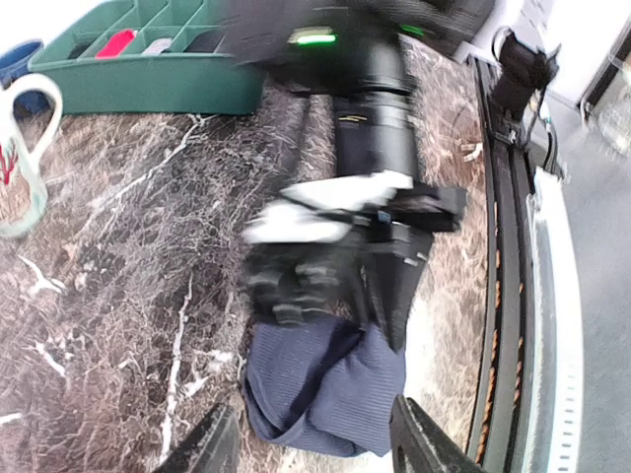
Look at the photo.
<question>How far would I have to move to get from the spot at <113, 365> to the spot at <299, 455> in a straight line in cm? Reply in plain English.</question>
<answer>Roughly 14.4 cm in a straight line.</answer>
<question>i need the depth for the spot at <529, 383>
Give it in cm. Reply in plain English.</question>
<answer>Looks like 22.9 cm.</answer>
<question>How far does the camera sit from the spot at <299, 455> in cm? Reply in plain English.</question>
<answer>It's 19.0 cm away.</answer>
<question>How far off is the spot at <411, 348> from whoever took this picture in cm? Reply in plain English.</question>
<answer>24.0 cm from the camera.</answer>
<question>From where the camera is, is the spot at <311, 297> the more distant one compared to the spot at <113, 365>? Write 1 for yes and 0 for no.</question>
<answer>0</answer>
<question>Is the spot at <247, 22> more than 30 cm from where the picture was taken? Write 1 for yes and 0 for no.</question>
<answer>0</answer>
